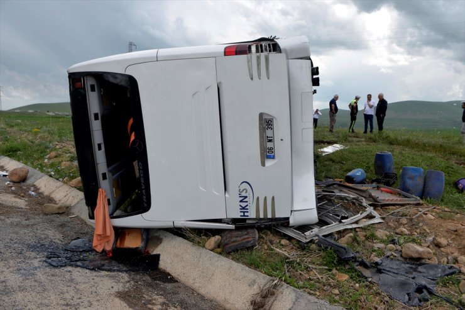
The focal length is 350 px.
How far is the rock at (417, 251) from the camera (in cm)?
344.1
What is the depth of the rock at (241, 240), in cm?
369.1
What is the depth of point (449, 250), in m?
3.604
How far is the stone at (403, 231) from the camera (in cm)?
397.9
